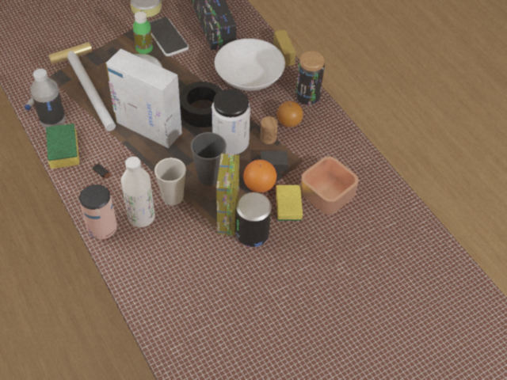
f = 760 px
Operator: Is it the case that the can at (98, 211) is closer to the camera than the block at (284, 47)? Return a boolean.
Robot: True
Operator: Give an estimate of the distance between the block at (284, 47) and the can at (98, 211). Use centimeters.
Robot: It comes to 71cm.
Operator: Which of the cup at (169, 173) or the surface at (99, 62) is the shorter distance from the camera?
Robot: That's the cup at (169, 173).
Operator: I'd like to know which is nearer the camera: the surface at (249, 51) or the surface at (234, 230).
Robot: The surface at (234, 230) sits closer.
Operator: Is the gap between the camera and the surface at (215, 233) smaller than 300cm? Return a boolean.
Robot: True
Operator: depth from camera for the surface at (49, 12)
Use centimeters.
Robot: It's 212cm away.
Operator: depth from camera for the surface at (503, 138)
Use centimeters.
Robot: Its depth is about 286cm.
